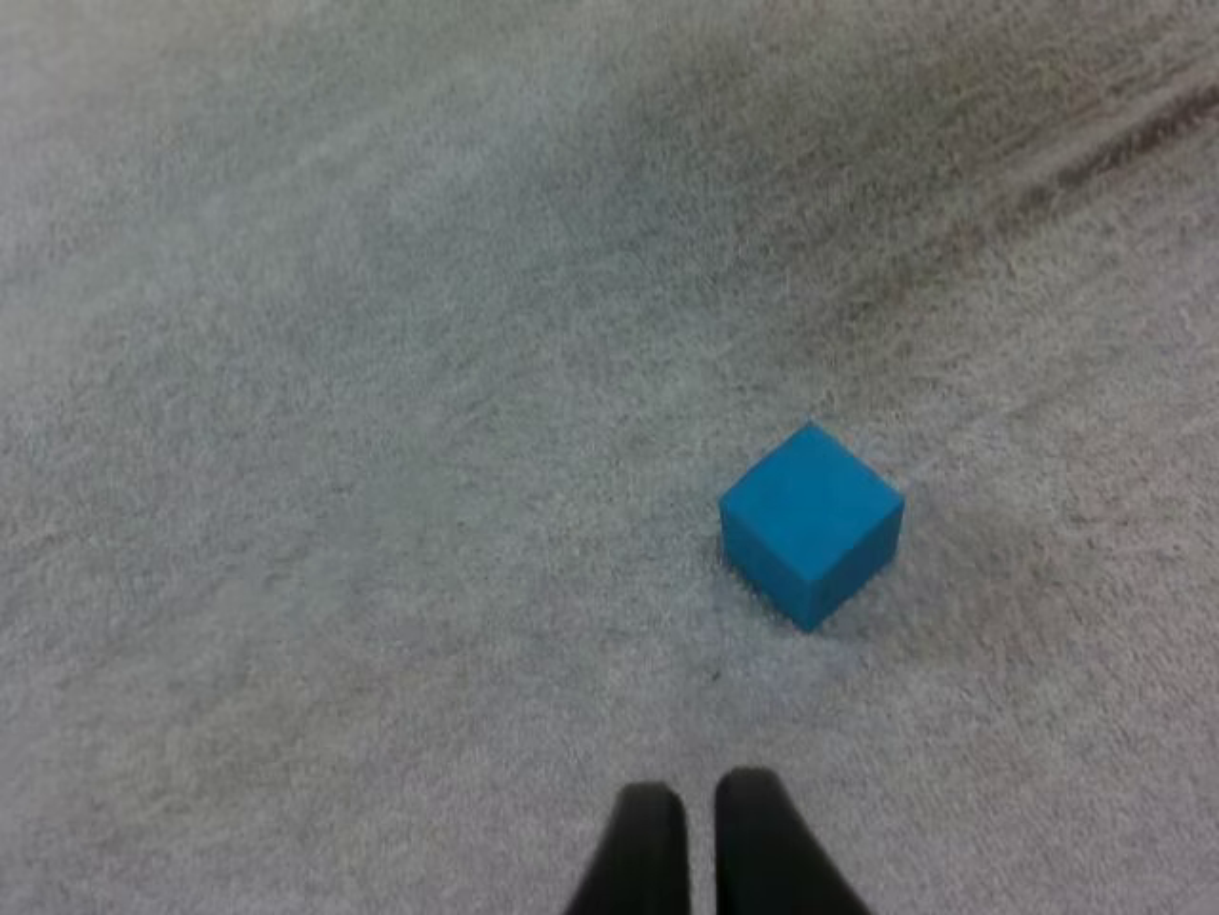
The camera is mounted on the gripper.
the blue cube width, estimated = 0.05 metres
